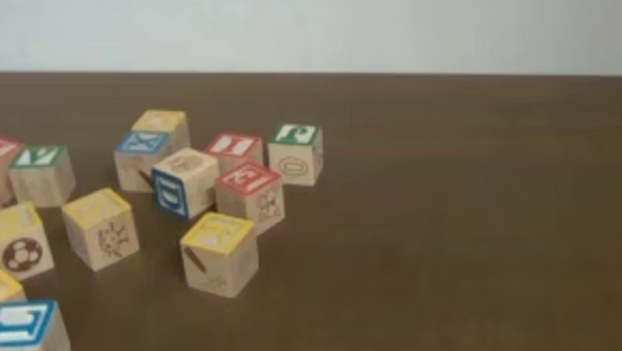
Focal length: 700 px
> how much further back is the spot at [426, 212] compared to the spot at [231, 247]
Roughly 2.9 inches.
> Tell me if the spot at [582, 187] is beyond 10 inches from the camera.
Yes
> Compare the depth of the spot at [37, 67] and the spot at [133, 157]; which is closer to the camera?
The spot at [133, 157] sits closer.
> Compare the depth of the spot at [276, 86] and the spot at [558, 341]. Which is farther?
It's the spot at [276, 86].
> Taking depth into account, what's the distance between the spot at [133, 157] and the spot at [37, 67]?
Estimated: 10.7 inches.
> Judging from the image, how far is the spot at [231, 247] from the spot at [558, 341]?
That's roughly 6.6 inches.
> Distance from the spot at [426, 212] to the spot at [276, 86]?
About 8.9 inches apart.
